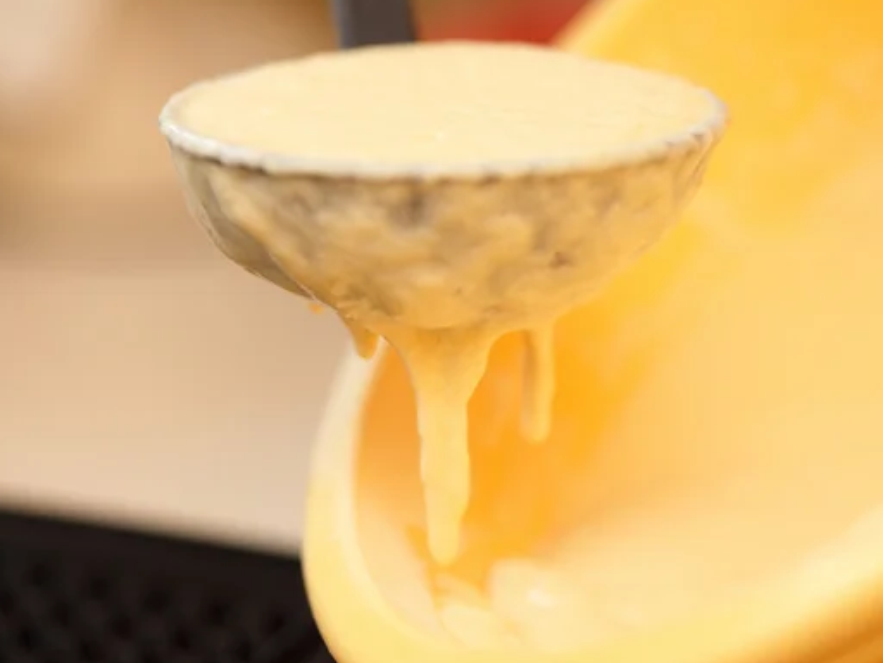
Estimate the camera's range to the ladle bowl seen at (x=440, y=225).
24.3 centimeters
